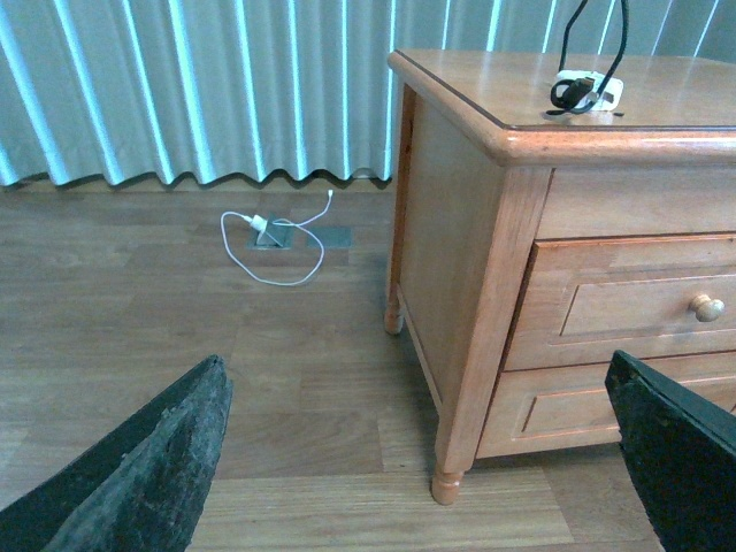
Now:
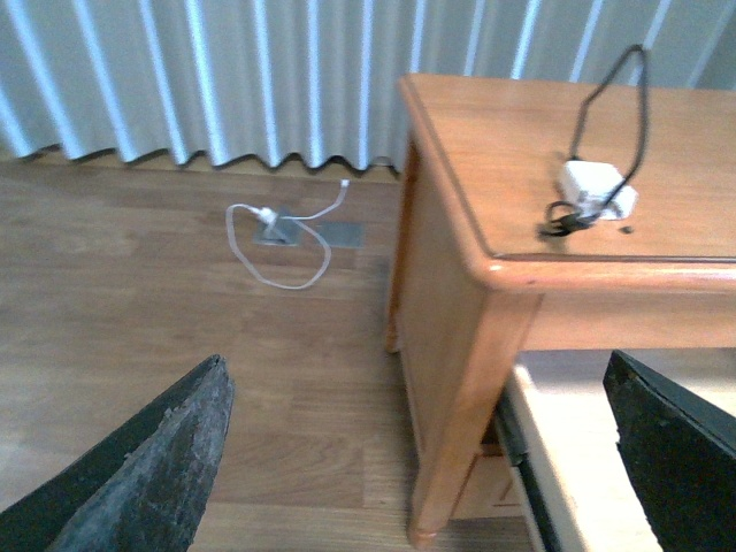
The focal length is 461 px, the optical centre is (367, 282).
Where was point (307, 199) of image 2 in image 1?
[295, 209]
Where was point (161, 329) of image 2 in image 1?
[162, 328]
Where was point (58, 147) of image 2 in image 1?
[43, 176]
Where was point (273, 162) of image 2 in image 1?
[259, 178]
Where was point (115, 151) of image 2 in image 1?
[102, 175]
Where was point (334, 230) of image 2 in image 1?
[324, 234]
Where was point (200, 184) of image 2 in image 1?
[189, 202]
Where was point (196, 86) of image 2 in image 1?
[181, 107]
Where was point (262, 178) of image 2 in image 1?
[250, 194]
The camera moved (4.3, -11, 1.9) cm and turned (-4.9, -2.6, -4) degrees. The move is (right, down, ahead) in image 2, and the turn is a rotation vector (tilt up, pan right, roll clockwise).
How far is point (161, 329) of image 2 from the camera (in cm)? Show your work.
Match in image 1: (162, 328)
Lens distortion: small
Without the rotation = (162, 328) rotated by (4.9, 2.6, 4) degrees = (186, 275)
Parallax in y = 275 − 329 = -54 px
Pixels from centre = 275 − 282 = -7 px
Depth = (focal length × move down − pixels from centre × move ahead) / parallax = (461 × (-11) − (-7) × 1.9) / (-54) = (-5071 − (-13.3)) / (-54) = -5057.7 / (-54) = 93.7 cm
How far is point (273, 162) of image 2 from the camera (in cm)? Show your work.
Match in image 1: (259, 178)
Lens distortion: small
Without the rotation = (259, 178) rotated by (4.9, 2.6, 4) degrees = (288, 130)
Parallax in y = 130 − 162 = -32 px
Pixels from centre = 130 − 282 = -152 px
Depth = (focal length × move down − pixels from centre × move ahead) / parallax = (461 × (-11) − (-152) × 1.9) / (-32) = (-5071 − (-288.8)) / (-32) = -4782.2 / (-32) = 149.4 cm
